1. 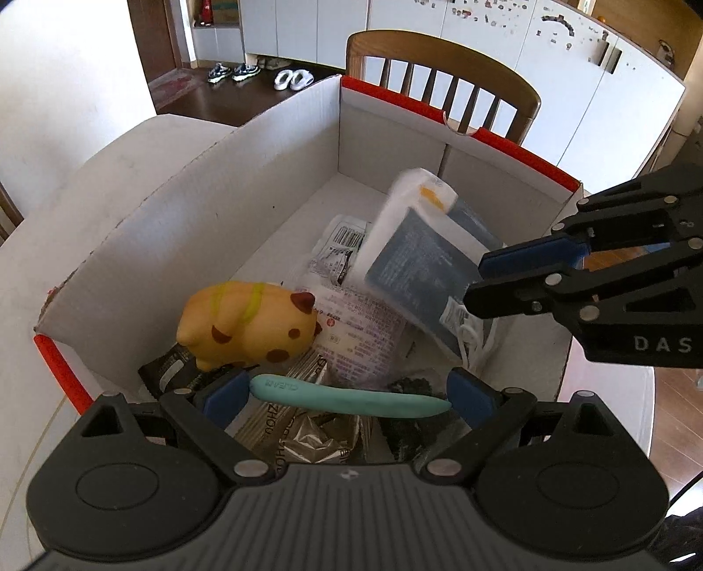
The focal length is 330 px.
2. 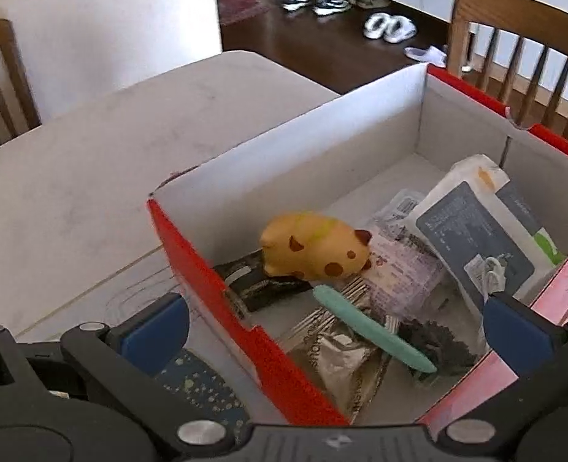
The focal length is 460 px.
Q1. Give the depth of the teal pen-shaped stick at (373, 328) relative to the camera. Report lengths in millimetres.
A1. 280 mm

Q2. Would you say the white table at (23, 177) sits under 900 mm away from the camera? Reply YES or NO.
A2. YES

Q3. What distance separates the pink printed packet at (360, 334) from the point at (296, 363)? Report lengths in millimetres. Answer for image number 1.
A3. 40 mm

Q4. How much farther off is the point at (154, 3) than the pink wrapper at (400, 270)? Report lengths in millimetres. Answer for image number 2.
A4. 816 mm

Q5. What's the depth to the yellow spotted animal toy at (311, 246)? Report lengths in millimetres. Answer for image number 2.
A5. 310 mm

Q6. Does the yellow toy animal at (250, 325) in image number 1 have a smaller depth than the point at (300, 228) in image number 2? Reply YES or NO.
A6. YES

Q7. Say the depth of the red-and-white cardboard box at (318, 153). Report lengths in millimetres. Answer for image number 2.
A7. 373 mm

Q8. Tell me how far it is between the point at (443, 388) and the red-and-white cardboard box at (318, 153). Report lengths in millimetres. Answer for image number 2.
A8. 207 mm

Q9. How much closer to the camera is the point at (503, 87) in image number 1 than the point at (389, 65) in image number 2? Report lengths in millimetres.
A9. 1502 mm

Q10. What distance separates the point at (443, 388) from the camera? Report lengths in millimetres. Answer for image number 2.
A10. 297 mm

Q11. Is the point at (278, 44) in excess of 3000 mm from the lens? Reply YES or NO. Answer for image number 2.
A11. NO

